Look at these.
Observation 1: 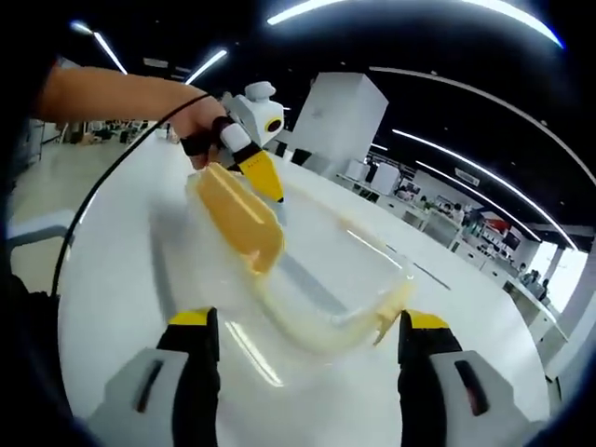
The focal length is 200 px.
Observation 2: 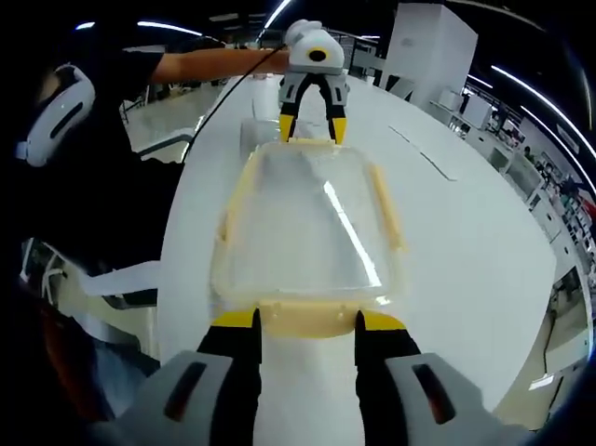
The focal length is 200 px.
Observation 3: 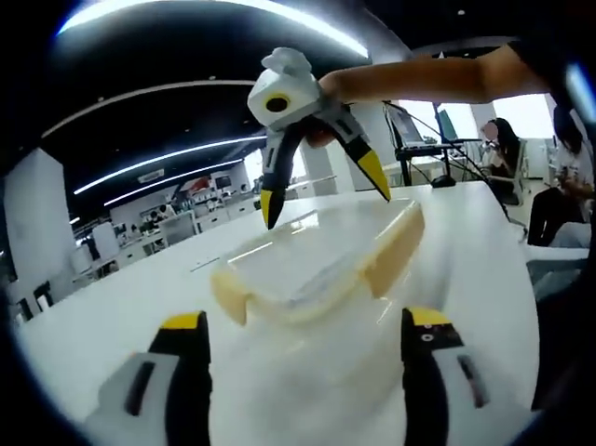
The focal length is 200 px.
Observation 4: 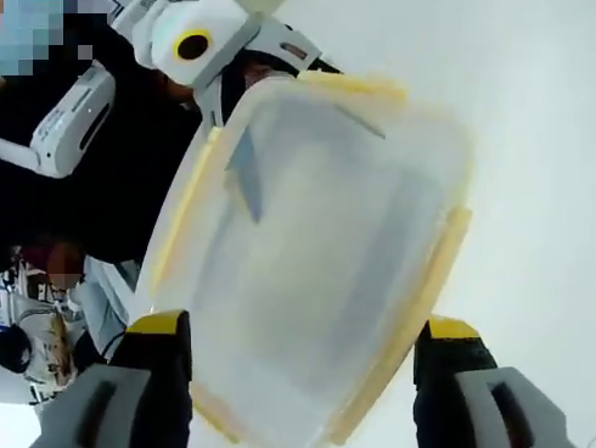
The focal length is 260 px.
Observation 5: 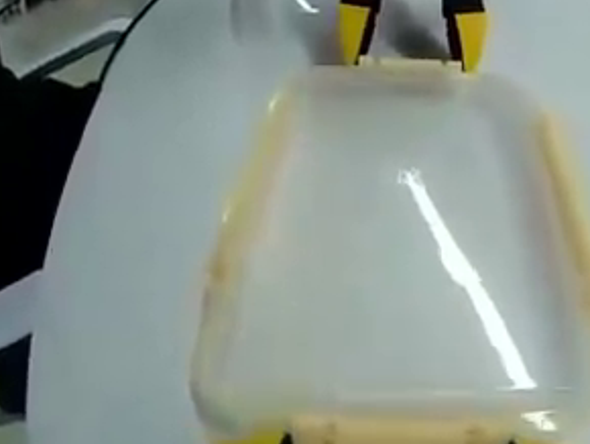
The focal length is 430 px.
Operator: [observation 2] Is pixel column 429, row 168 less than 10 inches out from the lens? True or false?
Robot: false
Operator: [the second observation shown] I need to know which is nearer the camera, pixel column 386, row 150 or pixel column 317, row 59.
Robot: That would be pixel column 317, row 59.
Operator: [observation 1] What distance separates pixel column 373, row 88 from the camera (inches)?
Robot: Its depth is about 105.0 inches.
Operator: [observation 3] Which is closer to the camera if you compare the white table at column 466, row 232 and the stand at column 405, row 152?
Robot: The white table, by the look of it.
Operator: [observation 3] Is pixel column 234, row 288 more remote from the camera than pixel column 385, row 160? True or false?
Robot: false
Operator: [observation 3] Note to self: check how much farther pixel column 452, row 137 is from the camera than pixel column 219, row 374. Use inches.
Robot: Looks like 36.5 inches.
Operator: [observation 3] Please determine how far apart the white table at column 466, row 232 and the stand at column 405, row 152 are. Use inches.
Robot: Just about 23.6 inches.
